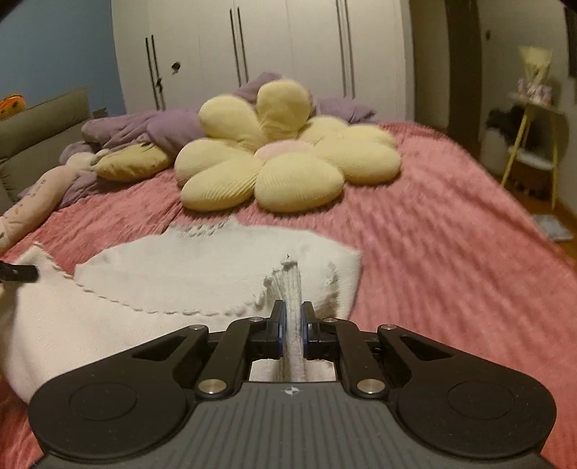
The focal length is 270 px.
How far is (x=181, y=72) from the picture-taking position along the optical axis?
1775 mm

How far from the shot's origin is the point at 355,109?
3.340ft

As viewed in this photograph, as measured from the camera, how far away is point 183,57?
169.7 cm

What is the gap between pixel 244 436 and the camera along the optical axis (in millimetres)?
41

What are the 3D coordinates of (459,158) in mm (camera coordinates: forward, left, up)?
(573, -433, 219)

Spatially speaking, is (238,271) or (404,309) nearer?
(404,309)

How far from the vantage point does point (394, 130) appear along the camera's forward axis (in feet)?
2.591

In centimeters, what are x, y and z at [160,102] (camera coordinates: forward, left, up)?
(194.0, 116.6, 125.0)

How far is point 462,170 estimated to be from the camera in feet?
1.619

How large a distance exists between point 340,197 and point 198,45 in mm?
2092

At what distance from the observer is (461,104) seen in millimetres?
2573

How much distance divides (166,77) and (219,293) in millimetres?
2343

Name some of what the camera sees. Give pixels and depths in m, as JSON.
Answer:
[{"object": "yellow side table", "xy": [512, 160], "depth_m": 1.268}, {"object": "yellow flower-shaped cushion", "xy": [285, 162], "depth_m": 0.460}]

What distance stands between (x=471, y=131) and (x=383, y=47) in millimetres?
1780

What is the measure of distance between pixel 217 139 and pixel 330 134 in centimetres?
29.2

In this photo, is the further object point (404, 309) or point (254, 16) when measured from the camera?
point (254, 16)

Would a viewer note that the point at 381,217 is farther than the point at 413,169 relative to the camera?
No

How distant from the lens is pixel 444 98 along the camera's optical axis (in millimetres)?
2901
